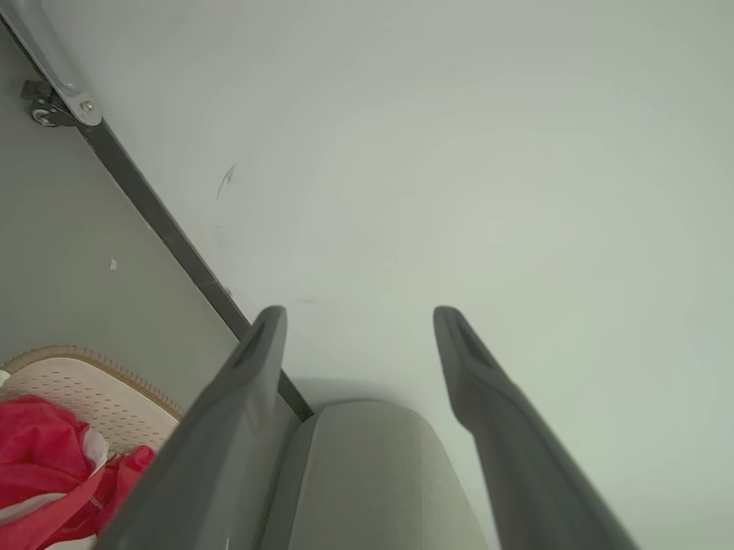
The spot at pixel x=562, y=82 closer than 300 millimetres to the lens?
No

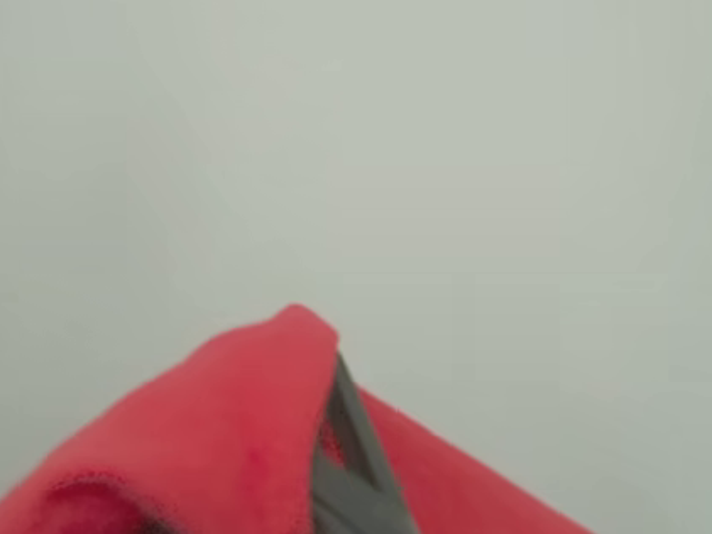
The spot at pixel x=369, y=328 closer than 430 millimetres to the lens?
No

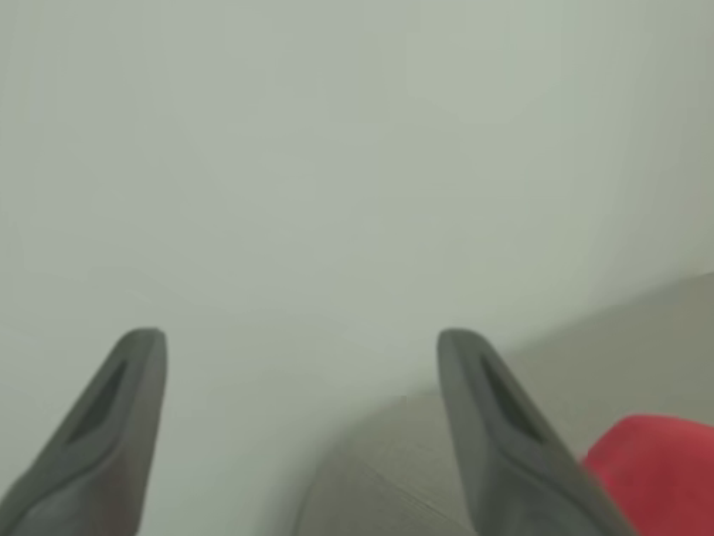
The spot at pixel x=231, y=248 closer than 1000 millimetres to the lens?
Yes

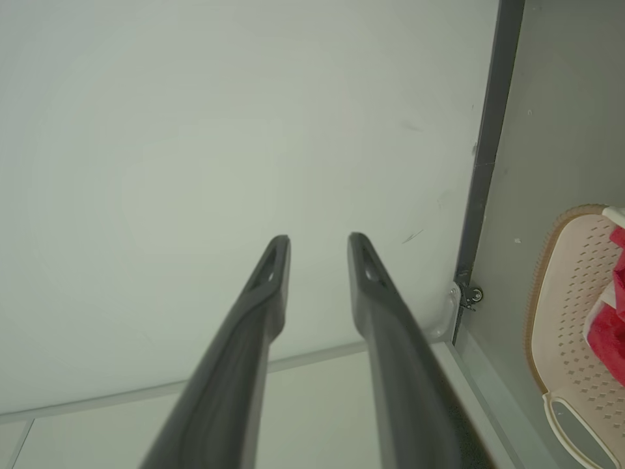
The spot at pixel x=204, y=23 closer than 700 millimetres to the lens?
Yes

